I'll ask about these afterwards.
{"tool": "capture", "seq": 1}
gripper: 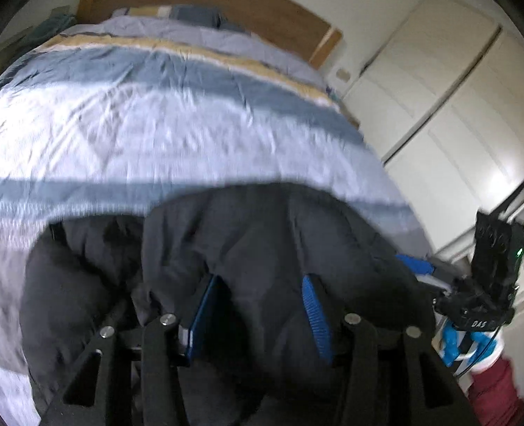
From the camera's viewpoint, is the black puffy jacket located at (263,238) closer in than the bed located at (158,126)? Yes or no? yes
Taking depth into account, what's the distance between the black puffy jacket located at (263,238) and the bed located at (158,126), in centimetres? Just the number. 33.0
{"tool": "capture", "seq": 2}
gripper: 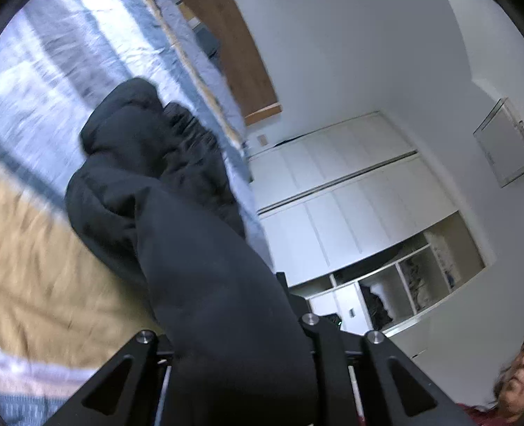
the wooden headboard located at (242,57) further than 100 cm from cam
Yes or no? yes
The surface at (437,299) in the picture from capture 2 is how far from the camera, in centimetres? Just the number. 139.2
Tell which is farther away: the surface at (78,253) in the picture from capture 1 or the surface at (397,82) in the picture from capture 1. surface at (397,82) in the picture from capture 1
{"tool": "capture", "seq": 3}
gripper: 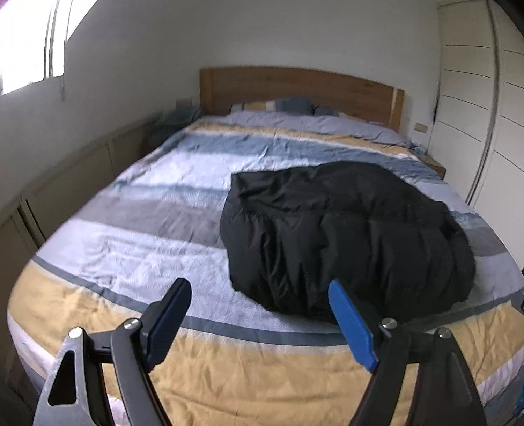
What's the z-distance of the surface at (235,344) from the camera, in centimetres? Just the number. 28.9
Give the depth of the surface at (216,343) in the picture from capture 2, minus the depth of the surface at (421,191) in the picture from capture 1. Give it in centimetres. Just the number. -116.5
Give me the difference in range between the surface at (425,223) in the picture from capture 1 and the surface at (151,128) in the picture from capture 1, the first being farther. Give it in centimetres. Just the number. 87.1
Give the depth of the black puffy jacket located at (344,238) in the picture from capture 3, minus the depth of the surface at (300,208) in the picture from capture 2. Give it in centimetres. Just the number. -177.9
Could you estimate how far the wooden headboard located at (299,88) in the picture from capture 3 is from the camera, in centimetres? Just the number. 160.1
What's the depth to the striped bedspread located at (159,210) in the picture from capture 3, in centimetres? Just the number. 57.3
